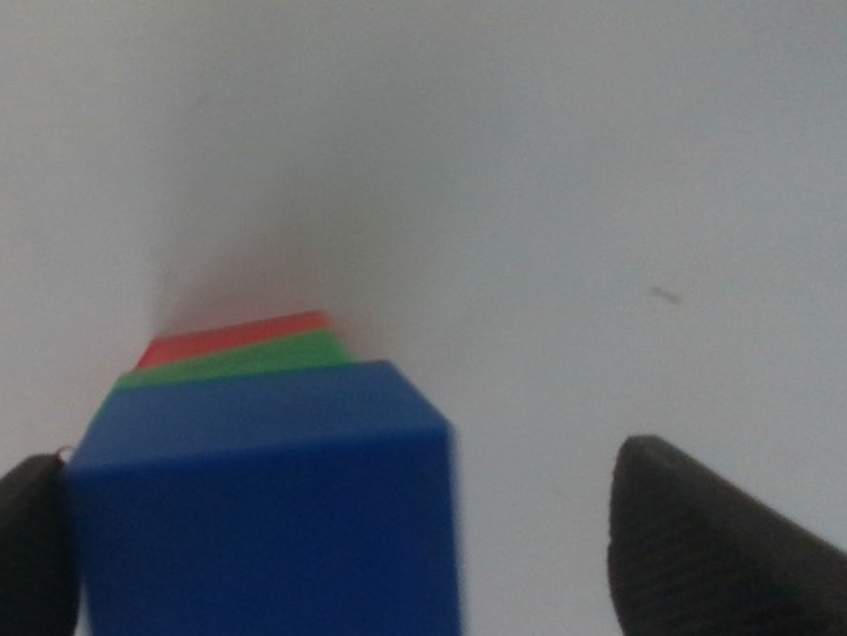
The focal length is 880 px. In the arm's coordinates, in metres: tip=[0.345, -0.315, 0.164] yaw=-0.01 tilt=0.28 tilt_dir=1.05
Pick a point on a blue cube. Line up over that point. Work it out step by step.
Blue cube: pixel (266, 508)
Spot straight below the gripper: (334, 499)
Offset right in the image ≈ -0.010 m
Offset up in the image ≈ 0.000 m
Image right, in the arm's axes = (cos(yaw), sin(yaw)) = (cos(-0.01), sin(-0.01)) = (1.000, -0.010)
Image up, in the arm's axes = (-sin(yaw), cos(yaw)) = (0.010, 1.000)
Move = offset right × image right + offset up × image up = -0.010 × (1.000, -0.010) + 0.000 × (0.010, 1.000) = (-0.010, 0.000) m
New position = tip + move = (0.345, -0.315) + (-0.010, 0.000) = (0.335, -0.315) m
Distance to move = √((-0.010)² + 0.000²) = 0.010 m
Already lined up (within 0.02 m)? 0.010 < 0.02, so yes
